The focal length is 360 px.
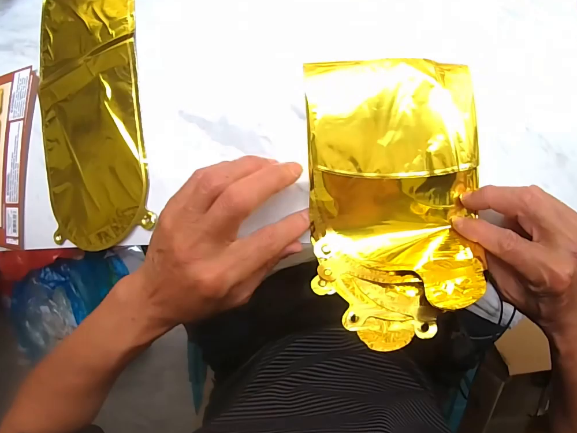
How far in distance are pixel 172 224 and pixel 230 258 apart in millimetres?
48

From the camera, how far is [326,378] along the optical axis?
1.080ft

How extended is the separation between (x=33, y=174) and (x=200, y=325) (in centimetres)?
32.2

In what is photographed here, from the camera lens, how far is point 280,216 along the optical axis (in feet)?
0.90

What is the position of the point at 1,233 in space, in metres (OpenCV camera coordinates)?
(-0.320, 0.003, 0.304)

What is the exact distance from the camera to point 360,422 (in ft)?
0.81

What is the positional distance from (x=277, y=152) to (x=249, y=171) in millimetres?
57

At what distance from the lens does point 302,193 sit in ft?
0.91

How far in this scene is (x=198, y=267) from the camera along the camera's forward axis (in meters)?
0.22

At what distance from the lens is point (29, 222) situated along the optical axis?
308 mm

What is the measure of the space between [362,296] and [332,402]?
12.2 cm

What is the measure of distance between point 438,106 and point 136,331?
0.965 feet

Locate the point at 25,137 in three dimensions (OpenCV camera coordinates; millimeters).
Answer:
(-274, -98, 298)

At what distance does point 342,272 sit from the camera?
25.7 cm

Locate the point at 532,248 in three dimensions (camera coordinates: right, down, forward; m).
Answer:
(0.169, 0.014, 0.204)

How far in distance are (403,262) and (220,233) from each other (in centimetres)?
12.9

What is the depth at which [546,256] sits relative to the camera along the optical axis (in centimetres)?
19.6

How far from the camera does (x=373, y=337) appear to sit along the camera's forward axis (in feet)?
0.74
